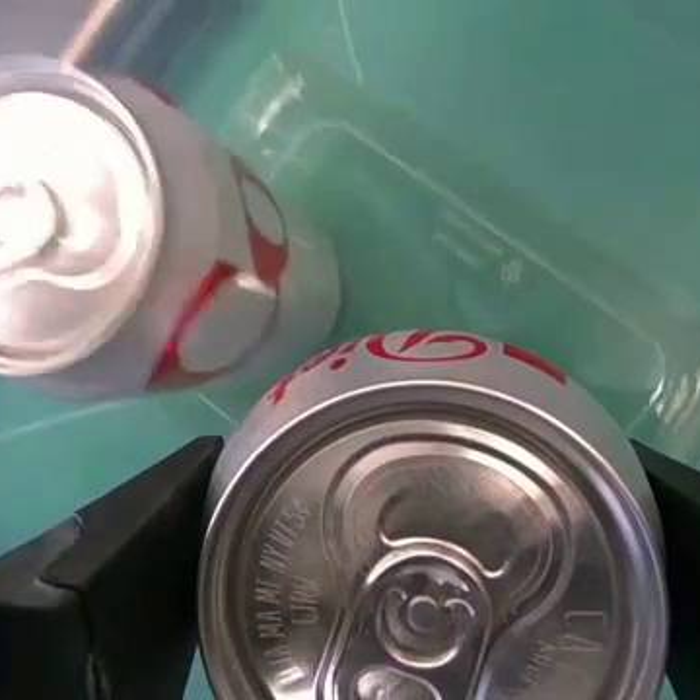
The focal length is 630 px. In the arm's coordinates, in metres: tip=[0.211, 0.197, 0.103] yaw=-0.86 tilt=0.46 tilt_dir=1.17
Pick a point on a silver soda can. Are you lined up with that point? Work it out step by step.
Silver soda can: pixel (432, 535)
Going straight down, the gripper lands at: (417, 465)
Gap right in the picture ≈ 0.006 m
Gap up in the picture ≈ -0.005 m
Picture right, in the arm's axes = (cos(yaw), sin(yaw)) = (cos(-0.86), sin(-0.86)) = (0.652, -0.758)
Picture up, in the arm's axes = (-sin(yaw), cos(yaw)) = (0.758, 0.652)
Move = gap right * picture right + gap up * picture up = 0.006 * (0.652, -0.758) + (-0.005) * (0.758, 0.652) = (0.000, -0.008) m
New position = tip + move = (0.211, 0.197) + (0.000, -0.008) = (0.211, 0.189) m
Length of the move = sqrt(0.000^2 + (-0.008)^2) = 0.008 m
Lined up (within 0.02 m)? 0.008 < 0.02, so yes
